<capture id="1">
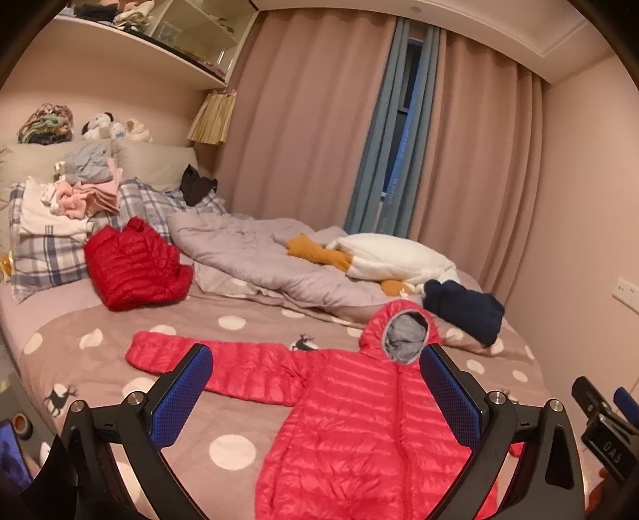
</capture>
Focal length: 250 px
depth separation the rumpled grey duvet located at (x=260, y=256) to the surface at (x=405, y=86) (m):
0.246
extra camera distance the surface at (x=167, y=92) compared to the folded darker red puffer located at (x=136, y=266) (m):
0.483
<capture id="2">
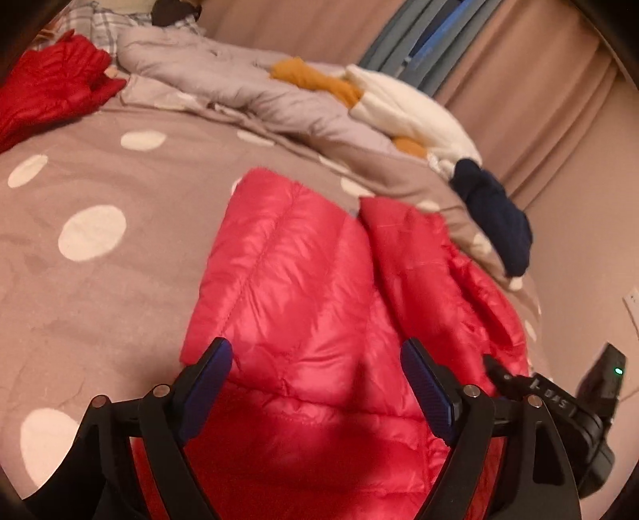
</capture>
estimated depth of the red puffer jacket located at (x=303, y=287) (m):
0.145
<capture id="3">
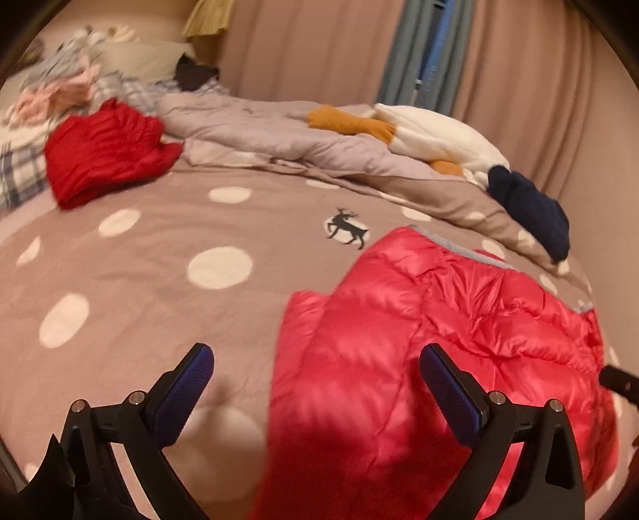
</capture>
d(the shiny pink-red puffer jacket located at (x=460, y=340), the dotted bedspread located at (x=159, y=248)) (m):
0.287
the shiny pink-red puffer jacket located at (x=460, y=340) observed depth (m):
0.117
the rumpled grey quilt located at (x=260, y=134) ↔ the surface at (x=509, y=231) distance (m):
0.645
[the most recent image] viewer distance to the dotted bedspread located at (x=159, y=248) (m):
0.233
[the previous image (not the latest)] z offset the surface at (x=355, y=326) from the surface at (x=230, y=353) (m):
0.049
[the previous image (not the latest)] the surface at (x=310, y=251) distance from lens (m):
0.156
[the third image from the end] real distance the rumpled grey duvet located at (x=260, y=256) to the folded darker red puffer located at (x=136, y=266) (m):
0.464
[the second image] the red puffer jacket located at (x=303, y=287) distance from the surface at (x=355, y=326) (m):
0.042
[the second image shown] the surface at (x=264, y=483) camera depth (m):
0.089
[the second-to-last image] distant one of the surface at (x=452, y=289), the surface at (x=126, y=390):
surface at (x=452, y=289)
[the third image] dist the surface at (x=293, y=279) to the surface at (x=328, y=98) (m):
1.200
